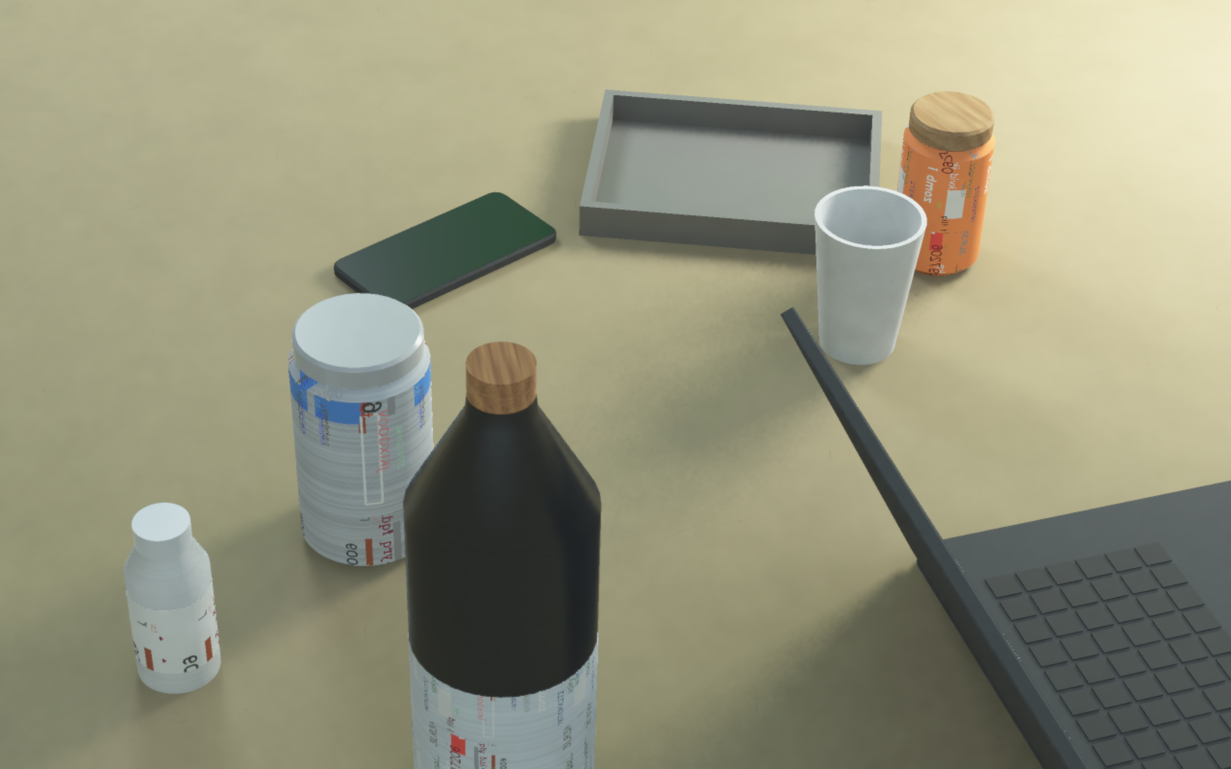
How far is the phone at pixel (446, 251) away from the spot at pixel (1053, 706)?
A: 1 foot
B: 2 feet
B: 2 feet
distance camera the jar at pixel (948, 176)
No need to be exact.
5 feet
If I'm looking through this camera, how far away is the spot at pixel (567, 146)? No need to be exact.
6 feet
Depth reading at the tray at pixel (722, 169)?
A: 12 feet
B: 5 feet
B: 5 feet
Between the phone at pixel (446, 251) and the bottle at pixel (502, 582), which is further from where the shot was taken?
A: the phone
B: the bottle
A: the phone
I'd like the distance from the camera to the spot at pixel (1164, 467).
A: 5 feet
B: 2 feet
A: 5 feet
Under 8 feet from the camera, the spot at pixel (393, 675)?
A: No
B: Yes
B: Yes
How far off is the spot at pixel (567, 146) from the spot at pixel (393, 675)?
A: 2 feet
B: 8 feet
C: 4 feet
A: 2 feet
